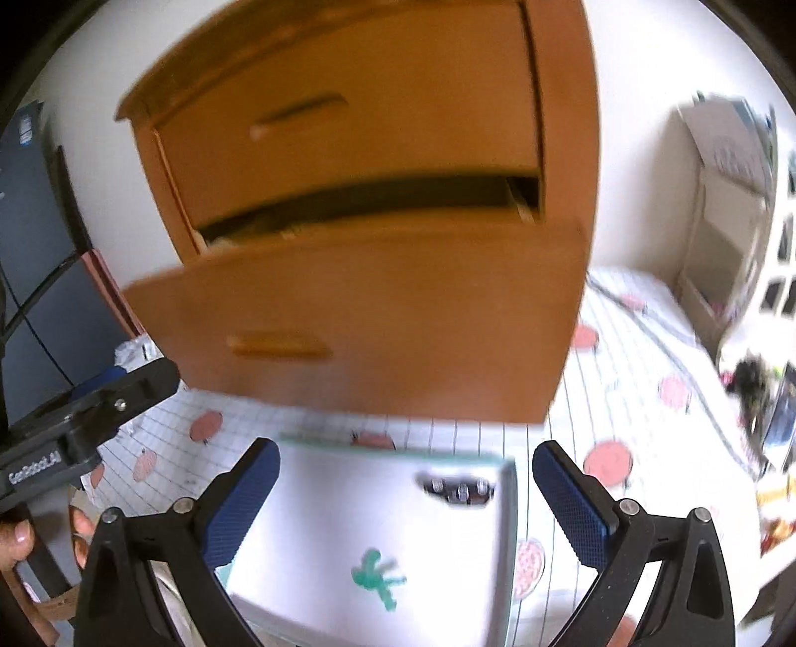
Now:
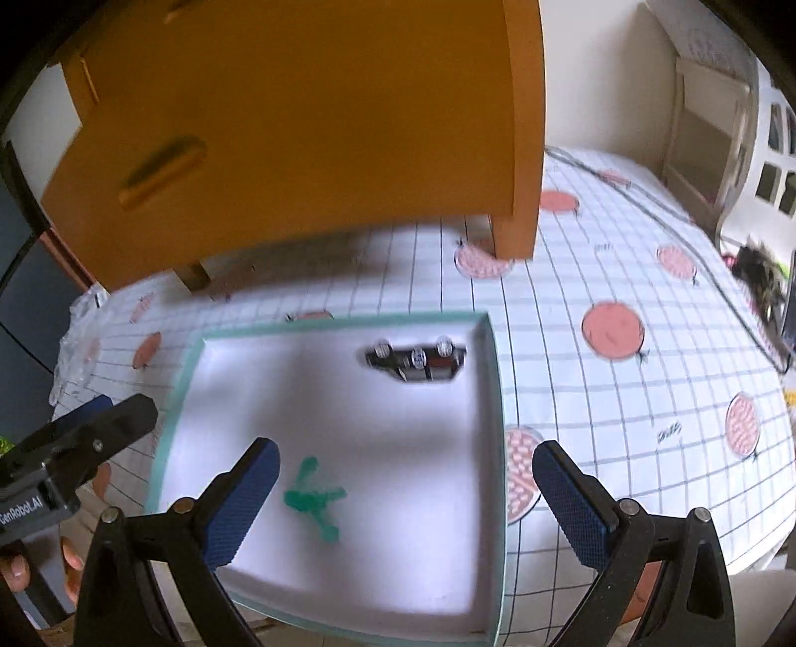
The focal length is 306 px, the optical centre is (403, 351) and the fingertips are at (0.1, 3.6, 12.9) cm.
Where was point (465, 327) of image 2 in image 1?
[496, 467]
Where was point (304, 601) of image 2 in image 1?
out of view
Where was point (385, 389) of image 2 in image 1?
[435, 507]
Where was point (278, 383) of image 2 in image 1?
[346, 491]
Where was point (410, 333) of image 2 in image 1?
[455, 468]
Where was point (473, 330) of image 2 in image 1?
[501, 469]
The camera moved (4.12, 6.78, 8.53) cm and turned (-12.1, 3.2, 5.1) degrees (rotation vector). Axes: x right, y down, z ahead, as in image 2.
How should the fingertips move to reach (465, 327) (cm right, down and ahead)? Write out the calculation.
Same point in image 1: (496, 467)
Lens distortion: too large to triangulate
Depth by eye ≈ 24.1 cm
Right of the camera = (x - centre x) × depth / focal length = (465 - 403) × 24.1 / 306 = 4.9 cm
Down from the camera = (y - centre y) × depth / focal length = (327 - 351) × 24.1 / 306 = -1.9 cm
From the fingertips = (right, down, depth) - fingertips = (4.9, -1.9, 24.1) - (0.1, 3.6, 12.9) = (4.8, -5.5, 11.2) cm
Is that point where the fingertips would close? no
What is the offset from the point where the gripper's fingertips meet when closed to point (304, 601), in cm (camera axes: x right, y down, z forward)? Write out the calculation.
Same point in image 1: out of view, so can't triangulate
Depth by eye ≈ 15.4 cm
Right of the camera ≈ -7.0 cm
Down from the camera ≈ 17.8 cm
From the fingertips = (right, down, depth) - fingertips = (-7.0, 17.8, 15.4) - (0.1, 3.6, 12.9) = (-7.1, 14.2, 2.5) cm
Is that point where the fingertips would close? no
